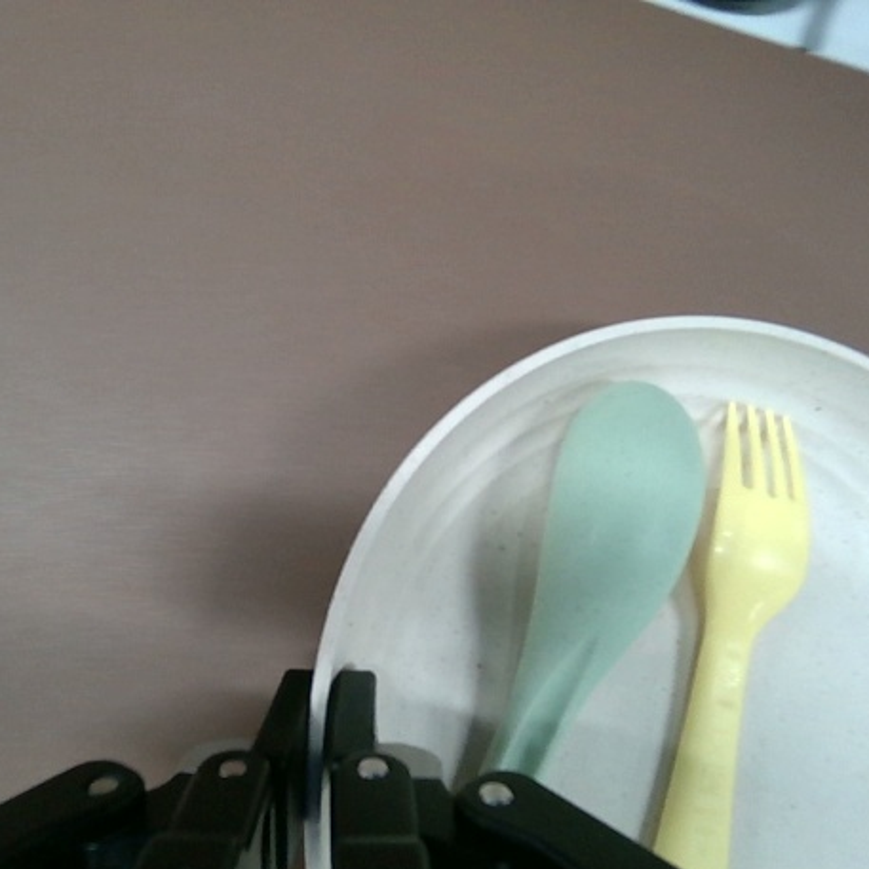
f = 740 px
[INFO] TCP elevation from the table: 1.8 cm
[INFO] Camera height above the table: 18.9 cm
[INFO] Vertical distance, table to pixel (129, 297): 0.0 cm
